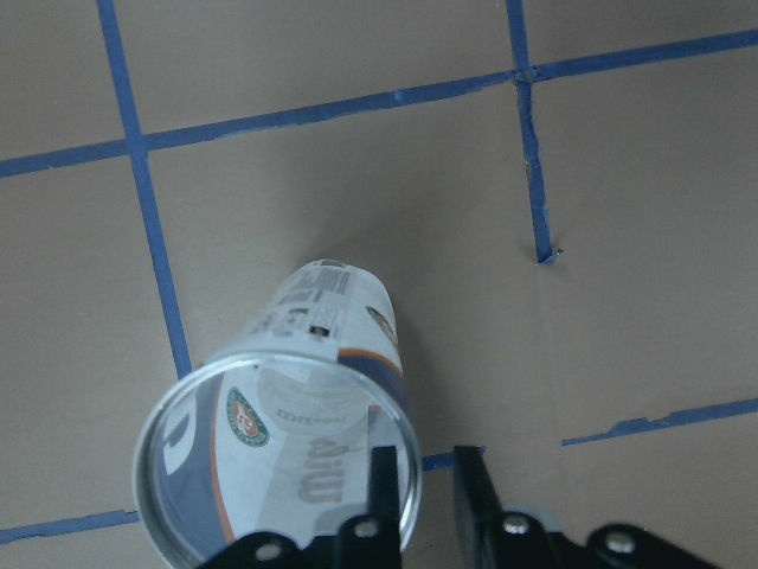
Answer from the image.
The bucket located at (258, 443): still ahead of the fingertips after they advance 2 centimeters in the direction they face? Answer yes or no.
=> Yes
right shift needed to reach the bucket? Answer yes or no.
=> No
